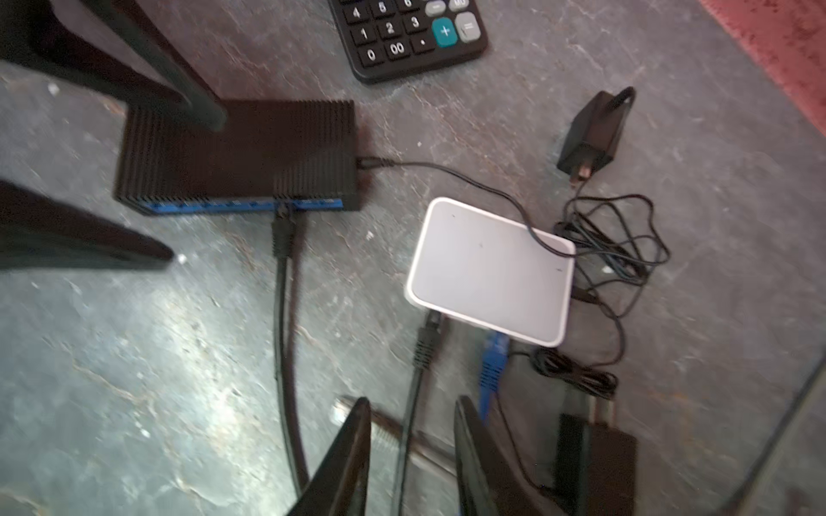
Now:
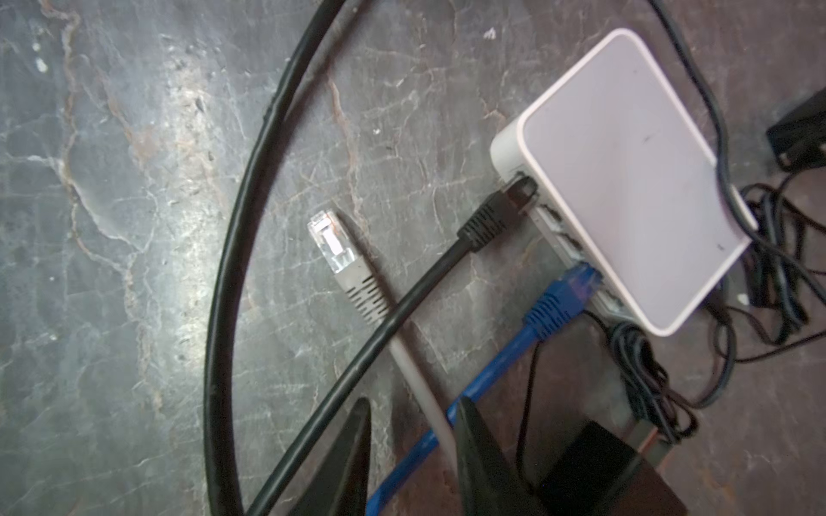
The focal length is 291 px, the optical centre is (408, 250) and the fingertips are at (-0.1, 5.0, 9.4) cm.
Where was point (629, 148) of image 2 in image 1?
[474, 257]
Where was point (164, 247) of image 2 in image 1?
[255, 489]
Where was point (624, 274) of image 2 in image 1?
[513, 326]
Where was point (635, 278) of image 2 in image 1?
[521, 324]
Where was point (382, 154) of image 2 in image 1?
[347, 345]
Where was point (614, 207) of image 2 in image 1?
[485, 294]
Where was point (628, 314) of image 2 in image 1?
[532, 343]
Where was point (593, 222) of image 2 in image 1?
[478, 312]
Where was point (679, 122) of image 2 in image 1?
[493, 221]
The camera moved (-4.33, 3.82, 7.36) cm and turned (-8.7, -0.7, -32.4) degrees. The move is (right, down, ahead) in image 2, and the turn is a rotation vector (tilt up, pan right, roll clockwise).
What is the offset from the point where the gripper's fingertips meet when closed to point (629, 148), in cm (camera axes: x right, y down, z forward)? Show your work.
In image 1: (474, 257)
Lens distortion: small
Corrected for the turn = (474, 257) rotated by (8.7, 0.7, 32.4) degrees = (476, 250)
Parallax in x = 476 − 629 = -153 px
Pixels from centre = 476 − 408 = 68 px
Depth = (focal length × move right − pixels from centre × move ahead) ÷ parallax = (291 × (-4.33) − 68 × 7.36) ÷ (-153) = (-1260.03 − 500.48) ÷ (-153) = -1760.51 ÷ (-153) = 11.5 cm
Right of the camera ≈ 8.8 cm
Down from the camera ≈ -3.8 cm
From the fingertips = (right, down, depth) − fingertips = (8.8, -3.8, 11.5) − (-0.1, 5.0, 9.4) = (8.9, -8.8, 2.1) cm
If I closed now, would that point be between the fingertips? no
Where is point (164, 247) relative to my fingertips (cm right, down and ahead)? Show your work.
In image 1: (255, 489)
Lens distortion: small, but non-square pixels can throw off triangulation
Depth ≈ 10.7 cm
Right of the camera = (x − centre x) × depth ÷ focal length = (164 − 408) × 10.7 ÷ 291 = -9.0 cm
Down from the camera = (y − centre y) × depth ÷ focal length = (247 − 250) × 10.7 ÷ 291 = -0.1 cm
From the fingertips = (right, down, depth) − fingertips = (-9.0, -0.1, 10.7) − (-0.1, 5.0, 9.4) = (-8.9, -5.1, 1.3) cm
If I closed now, would that point be between the fingertips? no
